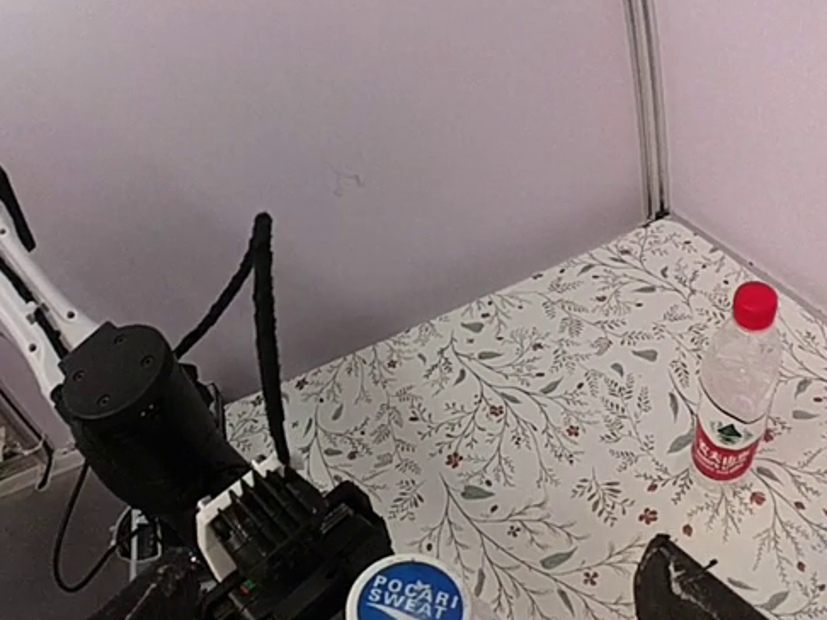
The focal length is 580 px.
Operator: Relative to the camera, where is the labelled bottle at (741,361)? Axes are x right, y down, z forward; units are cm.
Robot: (23.4, 5.7, 36.2)
